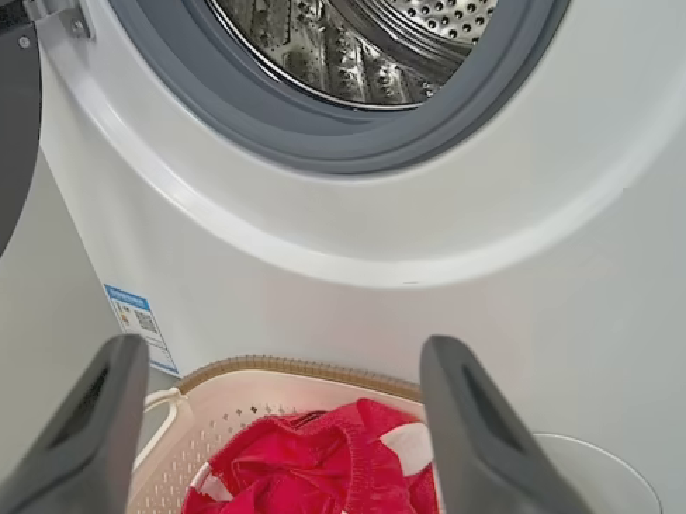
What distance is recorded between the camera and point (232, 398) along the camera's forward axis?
1.863 ft

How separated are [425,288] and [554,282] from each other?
0.084 meters

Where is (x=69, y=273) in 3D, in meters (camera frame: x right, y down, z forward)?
(-0.388, 0.023, 0.948)

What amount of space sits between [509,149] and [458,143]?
31mm

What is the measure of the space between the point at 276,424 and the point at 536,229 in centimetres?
23.7

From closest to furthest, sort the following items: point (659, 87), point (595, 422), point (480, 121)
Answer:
point (659, 87)
point (480, 121)
point (595, 422)

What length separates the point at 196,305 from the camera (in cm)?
61.8

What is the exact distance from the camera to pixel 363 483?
0.454m

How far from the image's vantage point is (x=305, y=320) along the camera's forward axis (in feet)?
1.786

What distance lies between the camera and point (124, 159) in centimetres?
54.1

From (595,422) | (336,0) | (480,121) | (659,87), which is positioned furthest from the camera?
(336,0)

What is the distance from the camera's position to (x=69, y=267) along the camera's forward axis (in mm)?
959

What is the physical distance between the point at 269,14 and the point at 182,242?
0.806ft

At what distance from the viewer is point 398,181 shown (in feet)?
1.449

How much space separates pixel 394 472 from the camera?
468 mm

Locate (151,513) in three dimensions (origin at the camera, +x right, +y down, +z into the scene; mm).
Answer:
(-145, 195, 514)

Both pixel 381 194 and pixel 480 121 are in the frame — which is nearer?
pixel 480 121

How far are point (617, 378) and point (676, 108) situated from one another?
16.9cm

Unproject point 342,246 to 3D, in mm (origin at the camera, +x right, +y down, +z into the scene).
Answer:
(-1, -8, 497)

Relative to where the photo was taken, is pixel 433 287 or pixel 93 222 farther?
pixel 93 222

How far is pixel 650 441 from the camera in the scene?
0.434 metres

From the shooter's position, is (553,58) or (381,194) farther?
(381,194)

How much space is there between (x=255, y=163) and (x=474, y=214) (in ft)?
0.543
